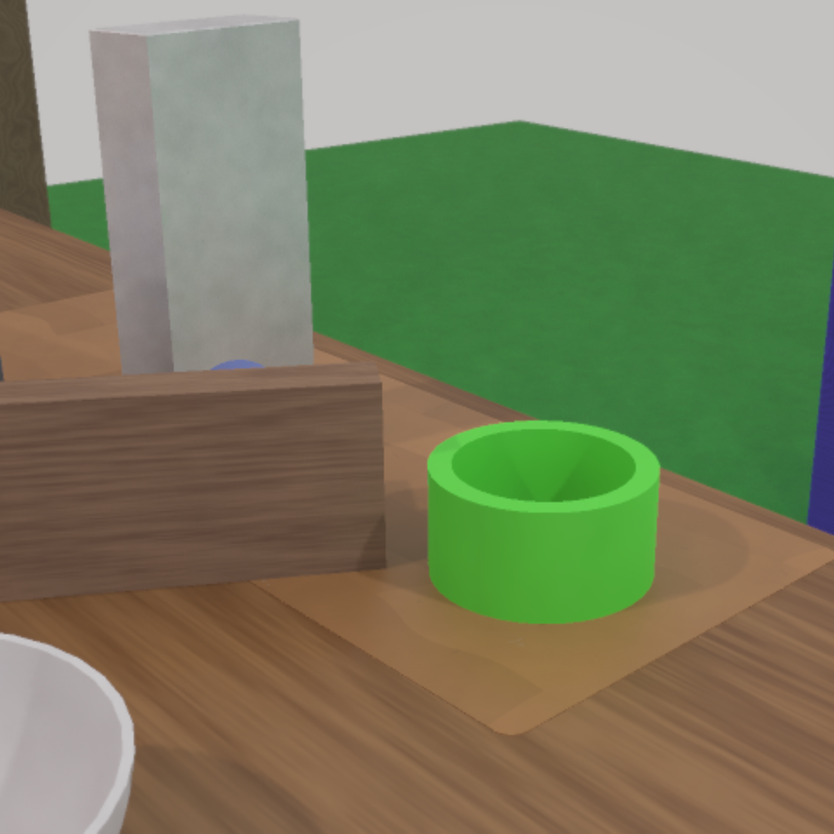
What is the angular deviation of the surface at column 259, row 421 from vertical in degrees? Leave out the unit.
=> 0
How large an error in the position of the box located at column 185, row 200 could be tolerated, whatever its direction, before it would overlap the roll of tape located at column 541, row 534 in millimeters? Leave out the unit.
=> 131
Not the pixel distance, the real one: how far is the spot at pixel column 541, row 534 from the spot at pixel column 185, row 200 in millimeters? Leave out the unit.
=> 227
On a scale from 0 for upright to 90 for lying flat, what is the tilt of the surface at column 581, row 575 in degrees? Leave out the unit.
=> 0
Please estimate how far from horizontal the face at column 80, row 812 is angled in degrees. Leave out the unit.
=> 57
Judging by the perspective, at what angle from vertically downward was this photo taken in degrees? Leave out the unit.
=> 69
